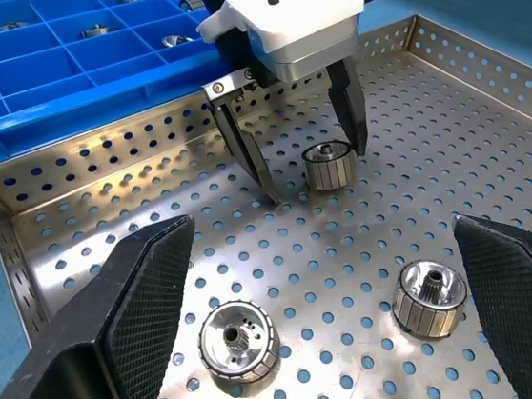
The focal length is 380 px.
**Cutting the print down the middle and keeping only the right piece, would you still have most of the blue tray near (53,84)?
(a) yes
(b) no**
b

**To put the blue tray near (53,84) at the image centre by turning the camera, should the camera turn left or right?
(a) left
(b) right**
a

